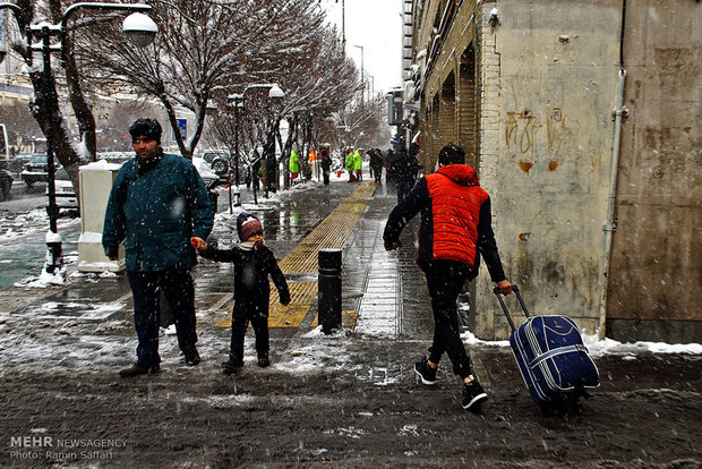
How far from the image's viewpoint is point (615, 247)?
232 inches

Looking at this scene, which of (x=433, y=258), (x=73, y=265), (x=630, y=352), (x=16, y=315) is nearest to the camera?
(x=433, y=258)

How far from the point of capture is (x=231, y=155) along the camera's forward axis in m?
26.6

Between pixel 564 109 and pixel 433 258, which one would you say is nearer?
pixel 433 258

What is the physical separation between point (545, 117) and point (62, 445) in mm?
4568

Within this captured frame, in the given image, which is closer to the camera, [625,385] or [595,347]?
[625,385]

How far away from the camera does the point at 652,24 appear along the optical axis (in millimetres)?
5711

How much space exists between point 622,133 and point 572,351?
255 cm

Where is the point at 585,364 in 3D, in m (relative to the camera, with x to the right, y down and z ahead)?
(1.48, 0.82, 4.09)

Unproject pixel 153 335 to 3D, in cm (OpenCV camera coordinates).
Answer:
(-153, 78, 502)

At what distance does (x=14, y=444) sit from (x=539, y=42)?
5.08 m

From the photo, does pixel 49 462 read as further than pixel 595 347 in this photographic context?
No

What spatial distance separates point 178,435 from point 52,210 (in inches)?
249

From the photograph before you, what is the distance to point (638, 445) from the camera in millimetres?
3893

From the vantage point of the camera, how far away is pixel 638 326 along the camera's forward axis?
5961 millimetres

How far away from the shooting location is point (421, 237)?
449 cm

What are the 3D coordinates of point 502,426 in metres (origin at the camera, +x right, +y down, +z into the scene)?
(0.97, 1.23, 4.16)

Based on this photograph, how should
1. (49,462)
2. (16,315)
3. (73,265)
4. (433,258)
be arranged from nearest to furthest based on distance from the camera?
1. (49,462)
2. (433,258)
3. (16,315)
4. (73,265)

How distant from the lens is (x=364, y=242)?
1252 centimetres

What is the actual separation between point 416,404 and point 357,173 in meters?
34.9

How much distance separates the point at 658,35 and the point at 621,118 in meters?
0.78

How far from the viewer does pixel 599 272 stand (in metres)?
5.91

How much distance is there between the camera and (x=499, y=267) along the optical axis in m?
4.59
